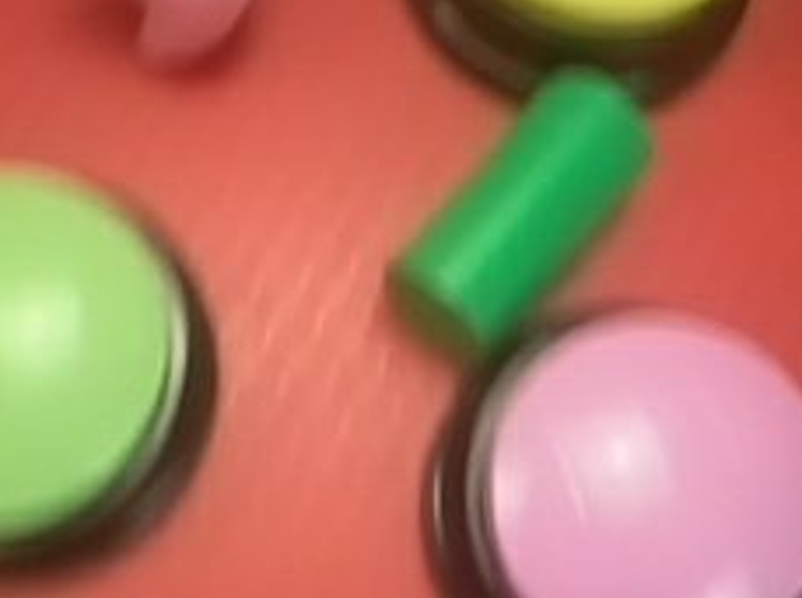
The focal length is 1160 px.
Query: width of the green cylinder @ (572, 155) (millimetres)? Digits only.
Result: 28
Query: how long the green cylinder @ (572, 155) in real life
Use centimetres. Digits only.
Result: 6.8
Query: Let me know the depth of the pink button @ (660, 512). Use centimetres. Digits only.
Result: 22.8
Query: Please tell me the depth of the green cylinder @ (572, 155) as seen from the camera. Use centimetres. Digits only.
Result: 24.8
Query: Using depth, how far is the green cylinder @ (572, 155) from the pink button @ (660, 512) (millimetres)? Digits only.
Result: 77
